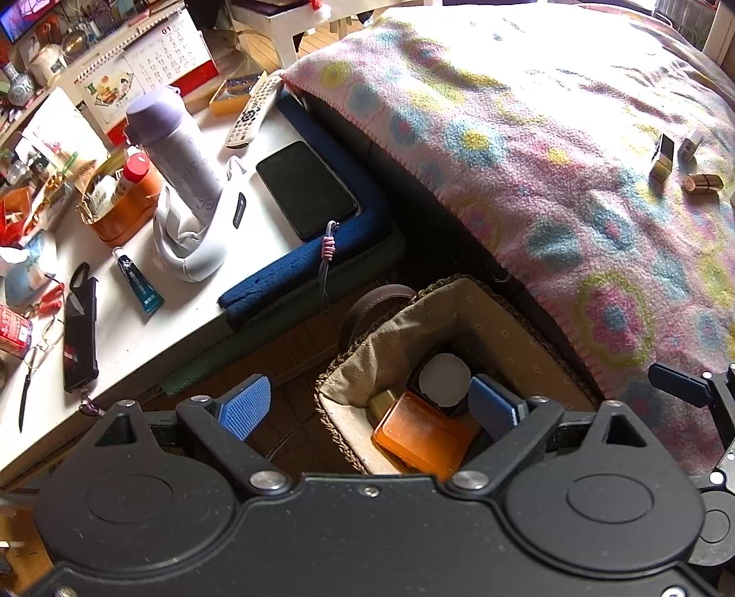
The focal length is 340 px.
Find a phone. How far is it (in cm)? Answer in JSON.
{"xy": [308, 188], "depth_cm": 38.6}
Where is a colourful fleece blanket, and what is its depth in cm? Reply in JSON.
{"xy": [551, 160], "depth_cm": 26.0}
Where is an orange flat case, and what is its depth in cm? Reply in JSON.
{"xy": [421, 435], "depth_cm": 29.9}
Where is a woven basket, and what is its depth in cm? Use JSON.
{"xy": [527, 331], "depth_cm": 27.1}
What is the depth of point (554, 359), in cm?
25.7
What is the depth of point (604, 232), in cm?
23.3
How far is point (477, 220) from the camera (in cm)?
28.9
